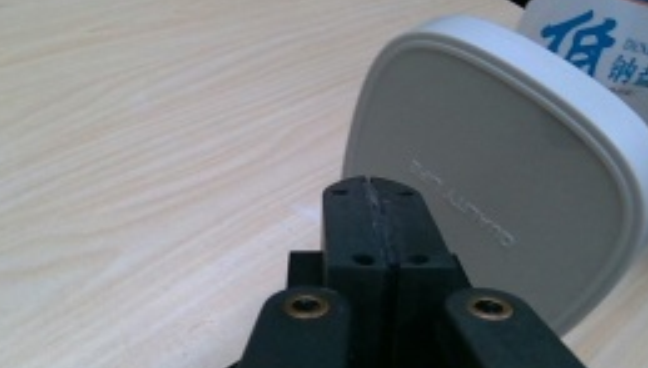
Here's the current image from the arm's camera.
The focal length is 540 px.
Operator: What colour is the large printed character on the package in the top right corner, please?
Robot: The large character is blue.
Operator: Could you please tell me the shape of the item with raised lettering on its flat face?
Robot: It is roughly a square with rounded corners.
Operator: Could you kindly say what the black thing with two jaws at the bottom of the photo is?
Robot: A gripper
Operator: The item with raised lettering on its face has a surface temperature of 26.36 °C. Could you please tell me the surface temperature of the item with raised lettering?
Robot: Its surface temperature is 26.36 °C.
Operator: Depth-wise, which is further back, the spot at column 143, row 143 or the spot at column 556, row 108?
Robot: the spot at column 143, row 143
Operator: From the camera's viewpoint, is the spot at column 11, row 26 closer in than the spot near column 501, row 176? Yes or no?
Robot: no
